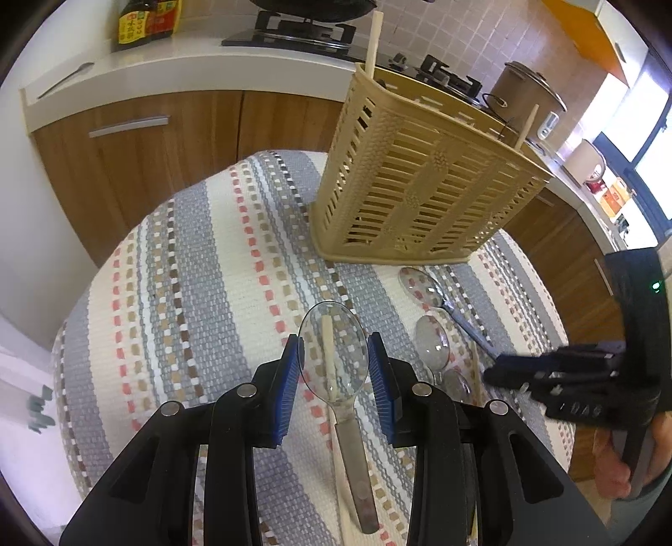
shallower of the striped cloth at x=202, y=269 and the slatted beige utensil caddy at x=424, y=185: The slatted beige utensil caddy.
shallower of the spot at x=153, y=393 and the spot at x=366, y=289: The spot at x=153, y=393.
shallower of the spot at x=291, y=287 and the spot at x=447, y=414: The spot at x=447, y=414.
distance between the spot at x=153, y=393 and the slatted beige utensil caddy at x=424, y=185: 227 millimetres.
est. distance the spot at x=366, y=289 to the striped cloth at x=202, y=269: 135 millimetres.
